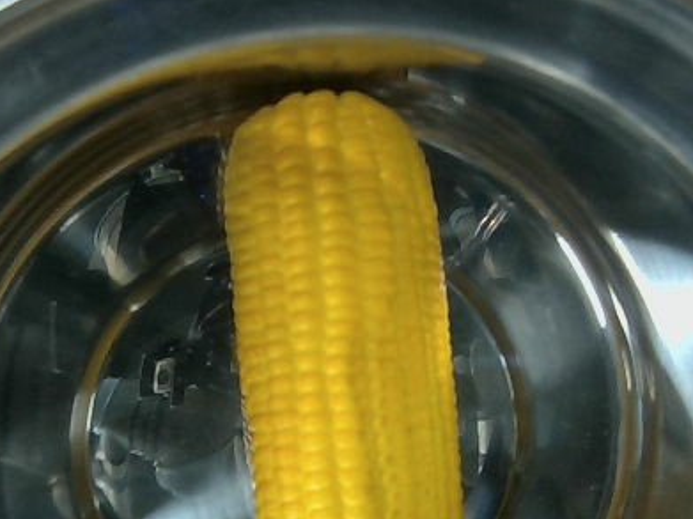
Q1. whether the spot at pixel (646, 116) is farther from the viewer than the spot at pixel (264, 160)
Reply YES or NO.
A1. NO.

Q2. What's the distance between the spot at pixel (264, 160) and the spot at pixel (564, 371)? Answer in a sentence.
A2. A string stretched from the spot at pixel (264, 160) to the spot at pixel (564, 371) would measure 0.117 metres.

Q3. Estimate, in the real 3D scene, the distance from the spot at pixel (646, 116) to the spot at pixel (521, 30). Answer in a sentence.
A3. From the spot at pixel (646, 116) to the spot at pixel (521, 30) it is 0.029 metres.

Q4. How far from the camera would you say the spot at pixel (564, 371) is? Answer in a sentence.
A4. The camera is separated from the spot at pixel (564, 371) by 0.243 metres.

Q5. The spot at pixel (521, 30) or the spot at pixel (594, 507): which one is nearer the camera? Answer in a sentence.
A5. When the spot at pixel (521, 30) and the spot at pixel (594, 507) are compared by distance to the camera, the closer is the spot at pixel (521, 30).

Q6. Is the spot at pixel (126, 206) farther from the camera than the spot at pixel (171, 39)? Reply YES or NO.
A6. YES.

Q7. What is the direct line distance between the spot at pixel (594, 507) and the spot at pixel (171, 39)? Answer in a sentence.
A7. The 3D distance between the spot at pixel (594, 507) and the spot at pixel (171, 39) comes to 0.183 metres.

